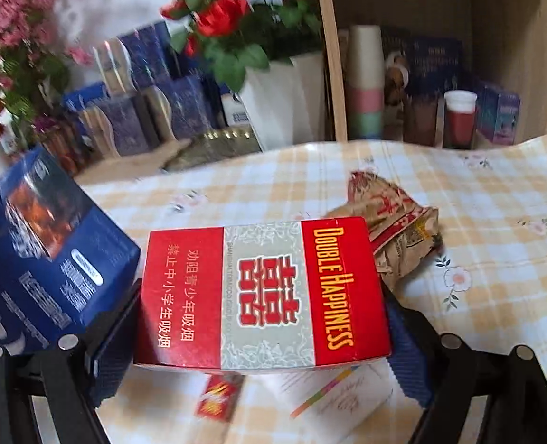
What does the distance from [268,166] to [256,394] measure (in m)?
0.354

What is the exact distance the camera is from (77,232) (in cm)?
16.6

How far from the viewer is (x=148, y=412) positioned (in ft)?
0.599

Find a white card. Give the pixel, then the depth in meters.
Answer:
(336, 399), 0.171 meters

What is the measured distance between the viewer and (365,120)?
1.510 feet

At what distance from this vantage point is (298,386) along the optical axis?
0.603 ft

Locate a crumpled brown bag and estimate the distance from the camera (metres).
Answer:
(398, 228), 0.223 metres

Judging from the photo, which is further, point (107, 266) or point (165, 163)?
point (165, 163)

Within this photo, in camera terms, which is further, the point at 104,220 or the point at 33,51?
the point at 33,51

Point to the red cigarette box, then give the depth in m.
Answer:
(260,295), 0.095 m

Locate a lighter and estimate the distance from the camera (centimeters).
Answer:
(212, 413), 17.5 centimeters

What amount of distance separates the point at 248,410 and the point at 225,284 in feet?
0.481

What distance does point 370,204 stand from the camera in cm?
26.3

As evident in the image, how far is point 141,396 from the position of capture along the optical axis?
0.638 ft

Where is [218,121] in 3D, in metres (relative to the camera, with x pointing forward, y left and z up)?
(0.722, 0.143, 0.261)

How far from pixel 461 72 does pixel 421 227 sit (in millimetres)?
608

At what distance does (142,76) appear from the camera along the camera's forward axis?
61.8 centimetres

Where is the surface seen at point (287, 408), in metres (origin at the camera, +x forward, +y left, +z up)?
(0.181, -0.011, -0.136)

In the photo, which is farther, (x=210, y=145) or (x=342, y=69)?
(x=210, y=145)

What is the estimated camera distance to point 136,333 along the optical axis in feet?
0.288

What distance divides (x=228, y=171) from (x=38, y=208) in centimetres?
34.1
